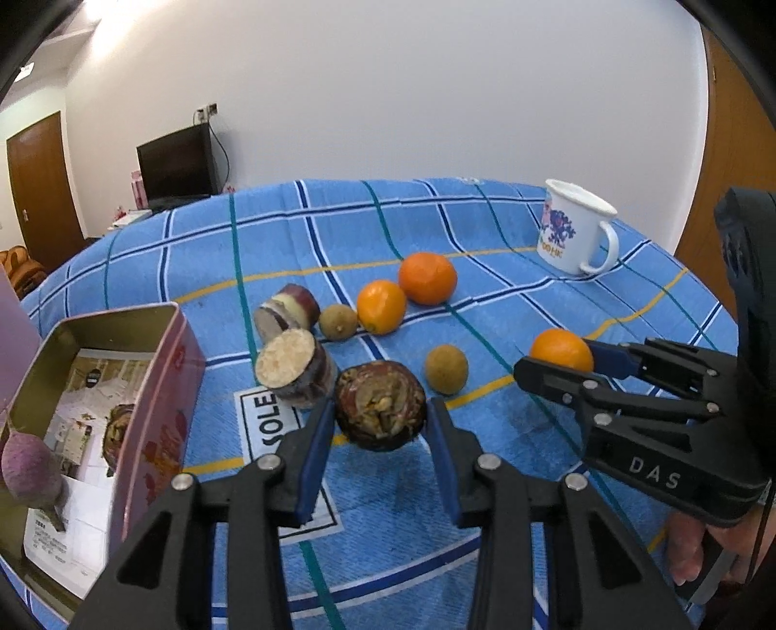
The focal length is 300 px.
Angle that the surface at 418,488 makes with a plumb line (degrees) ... 90
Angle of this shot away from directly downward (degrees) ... 52
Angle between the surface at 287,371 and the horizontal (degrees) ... 23
